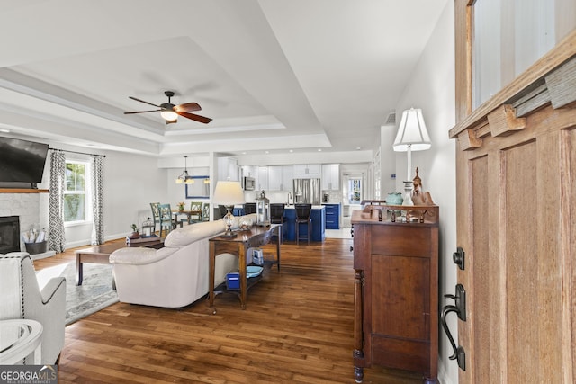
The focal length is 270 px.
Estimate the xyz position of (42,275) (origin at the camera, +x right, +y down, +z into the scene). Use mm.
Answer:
(-3894, 1329, 4262)

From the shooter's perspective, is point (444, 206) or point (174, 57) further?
point (174, 57)

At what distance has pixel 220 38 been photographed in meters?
2.28

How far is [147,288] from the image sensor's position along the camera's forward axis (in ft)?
9.87

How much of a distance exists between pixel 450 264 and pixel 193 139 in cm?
684

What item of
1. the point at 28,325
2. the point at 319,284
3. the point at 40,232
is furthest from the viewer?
the point at 40,232

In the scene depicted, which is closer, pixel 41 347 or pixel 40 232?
pixel 41 347

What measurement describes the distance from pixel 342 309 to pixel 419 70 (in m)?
2.48

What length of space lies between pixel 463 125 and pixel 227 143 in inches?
273

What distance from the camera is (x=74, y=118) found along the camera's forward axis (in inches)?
197

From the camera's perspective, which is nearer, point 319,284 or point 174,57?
point 174,57

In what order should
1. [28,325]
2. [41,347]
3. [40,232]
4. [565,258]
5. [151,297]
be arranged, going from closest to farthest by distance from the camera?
[565,258], [28,325], [41,347], [151,297], [40,232]

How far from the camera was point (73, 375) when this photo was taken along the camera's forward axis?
1935 millimetres

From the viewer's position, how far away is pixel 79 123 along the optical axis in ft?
18.0

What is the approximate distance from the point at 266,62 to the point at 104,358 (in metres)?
3.01

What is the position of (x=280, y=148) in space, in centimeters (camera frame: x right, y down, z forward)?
(-20, -112, 695)

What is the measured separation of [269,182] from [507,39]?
351 inches

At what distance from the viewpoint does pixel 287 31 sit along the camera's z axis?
194 centimetres

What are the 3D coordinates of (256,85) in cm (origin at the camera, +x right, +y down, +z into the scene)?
(-39, -133, 336)

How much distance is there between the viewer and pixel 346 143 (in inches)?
265

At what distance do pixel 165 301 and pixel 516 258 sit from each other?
125 inches

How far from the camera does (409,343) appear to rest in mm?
1705

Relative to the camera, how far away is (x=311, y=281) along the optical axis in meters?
3.90
